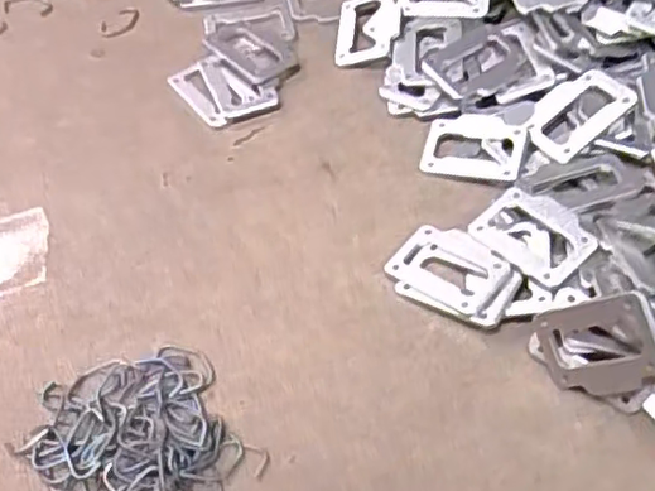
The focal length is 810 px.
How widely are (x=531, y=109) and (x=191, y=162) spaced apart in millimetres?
180

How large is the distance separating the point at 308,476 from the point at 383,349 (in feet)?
0.22

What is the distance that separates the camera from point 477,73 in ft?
1.45

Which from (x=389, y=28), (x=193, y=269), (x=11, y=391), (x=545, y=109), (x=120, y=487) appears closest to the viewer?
(x=120, y=487)

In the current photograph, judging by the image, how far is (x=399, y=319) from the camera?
36.4 centimetres

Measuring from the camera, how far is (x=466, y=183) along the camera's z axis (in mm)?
410

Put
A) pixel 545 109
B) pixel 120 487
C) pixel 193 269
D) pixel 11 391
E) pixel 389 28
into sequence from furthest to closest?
pixel 389 28
pixel 545 109
pixel 193 269
pixel 11 391
pixel 120 487

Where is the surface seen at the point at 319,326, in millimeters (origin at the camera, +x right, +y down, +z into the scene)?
(-3, 37, 364)

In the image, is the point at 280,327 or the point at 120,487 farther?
the point at 280,327

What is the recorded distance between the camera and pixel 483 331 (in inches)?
13.98

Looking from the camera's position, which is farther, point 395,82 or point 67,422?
point 395,82

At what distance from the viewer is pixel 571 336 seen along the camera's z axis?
0.34 metres

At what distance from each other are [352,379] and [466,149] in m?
0.14

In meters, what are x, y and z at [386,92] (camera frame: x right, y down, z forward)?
(0.032, -0.083, 0.446)

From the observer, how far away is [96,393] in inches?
13.44

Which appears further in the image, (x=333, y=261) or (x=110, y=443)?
(x=333, y=261)

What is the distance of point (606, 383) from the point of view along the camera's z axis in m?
0.32

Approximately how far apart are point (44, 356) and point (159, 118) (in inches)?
6.22

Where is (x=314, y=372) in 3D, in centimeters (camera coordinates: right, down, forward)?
(-0.5, 5.5, 34.9)

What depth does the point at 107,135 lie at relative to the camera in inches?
17.44

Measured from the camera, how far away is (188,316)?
1.203ft

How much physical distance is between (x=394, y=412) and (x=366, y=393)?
14 millimetres

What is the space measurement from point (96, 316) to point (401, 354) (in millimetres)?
139
